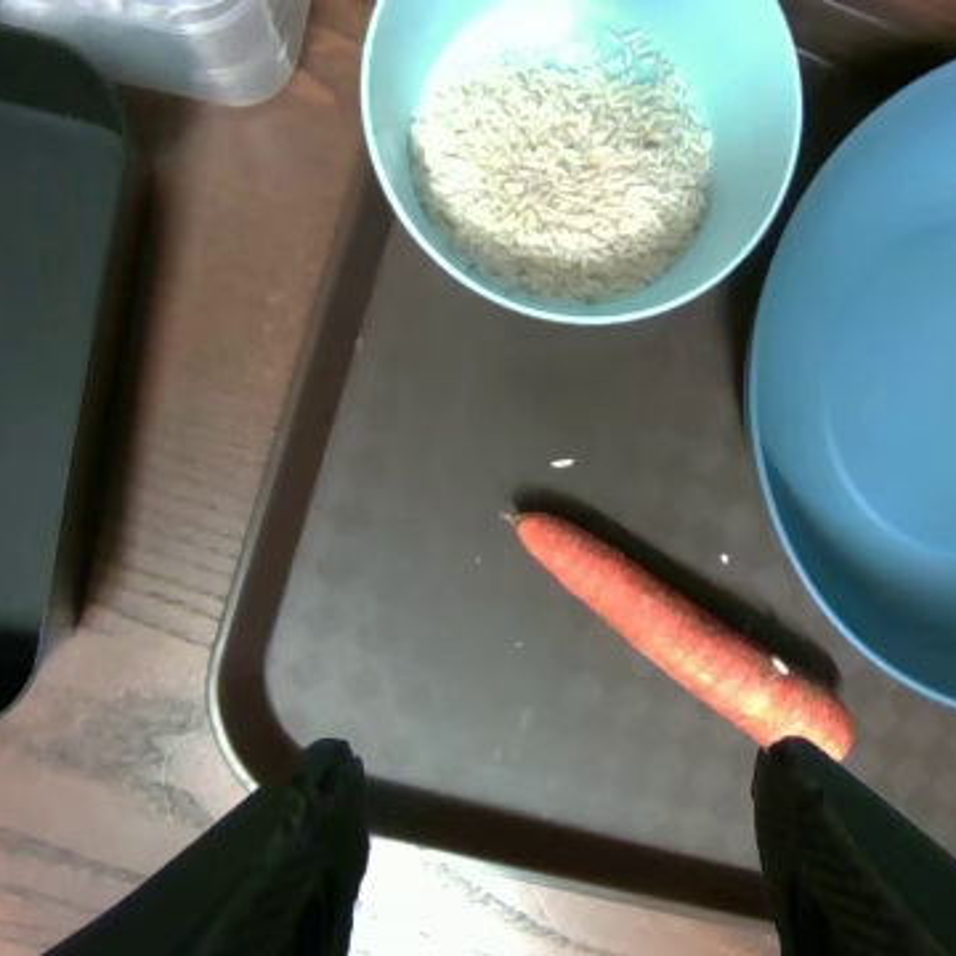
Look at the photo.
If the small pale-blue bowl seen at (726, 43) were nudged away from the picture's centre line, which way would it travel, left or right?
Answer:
right
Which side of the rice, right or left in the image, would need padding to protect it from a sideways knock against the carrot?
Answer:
right
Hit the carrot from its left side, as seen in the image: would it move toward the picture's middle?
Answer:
no
